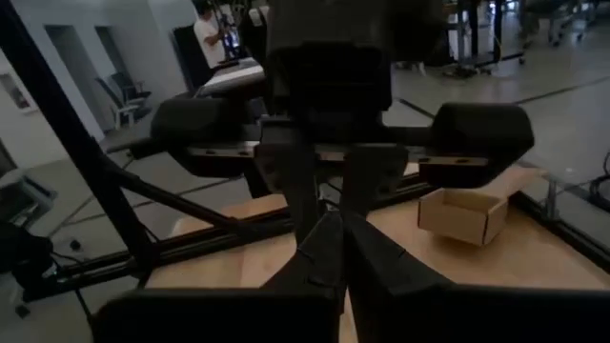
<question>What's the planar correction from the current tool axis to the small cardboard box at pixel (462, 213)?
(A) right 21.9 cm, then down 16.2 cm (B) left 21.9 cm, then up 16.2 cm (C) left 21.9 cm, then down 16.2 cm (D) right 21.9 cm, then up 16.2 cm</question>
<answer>(A) right 21.9 cm, then down 16.2 cm</answer>
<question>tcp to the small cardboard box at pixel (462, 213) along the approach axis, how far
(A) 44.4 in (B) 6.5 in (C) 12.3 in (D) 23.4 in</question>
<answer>(C) 12.3 in</answer>
